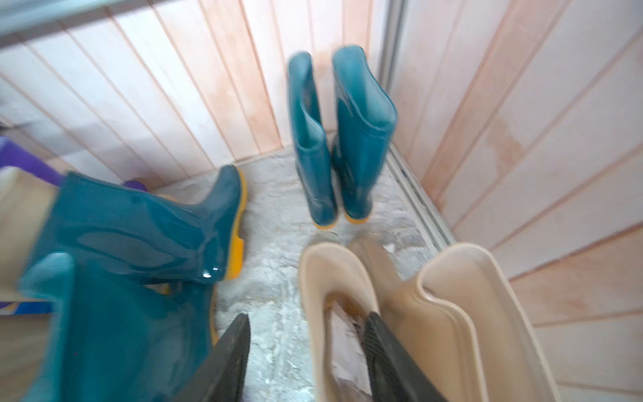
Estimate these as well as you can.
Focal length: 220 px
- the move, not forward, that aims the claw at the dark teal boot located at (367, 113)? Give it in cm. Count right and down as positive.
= +6.7, -5.3
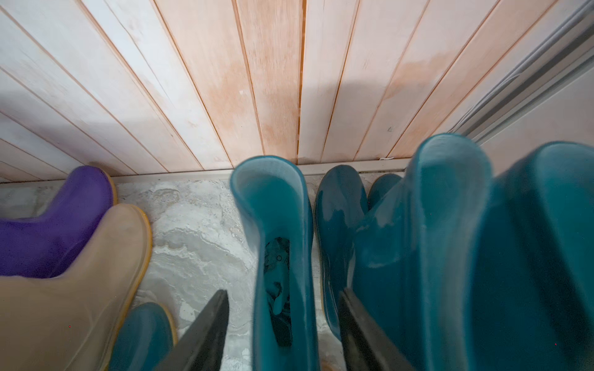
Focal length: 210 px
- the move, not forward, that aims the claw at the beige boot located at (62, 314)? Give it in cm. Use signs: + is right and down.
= -25.9, +14.8
